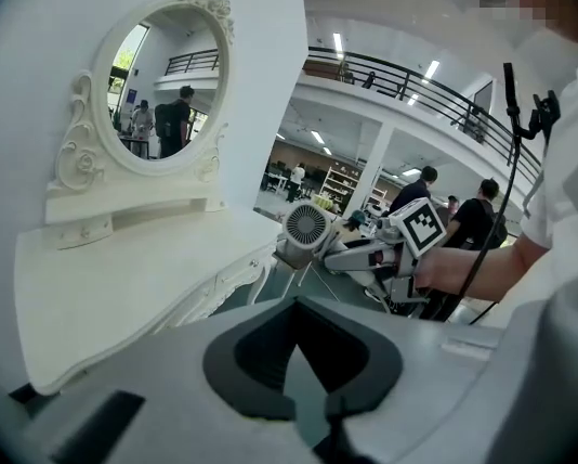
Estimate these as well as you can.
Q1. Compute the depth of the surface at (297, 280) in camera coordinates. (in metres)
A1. 1.789 m.

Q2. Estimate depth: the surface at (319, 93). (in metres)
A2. 2.528 m.

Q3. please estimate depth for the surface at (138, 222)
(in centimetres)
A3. 43.9 cm.

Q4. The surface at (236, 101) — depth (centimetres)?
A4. 64.2 cm.

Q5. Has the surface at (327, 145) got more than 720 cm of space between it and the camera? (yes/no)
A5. No.

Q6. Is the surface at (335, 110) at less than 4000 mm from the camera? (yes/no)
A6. Yes.

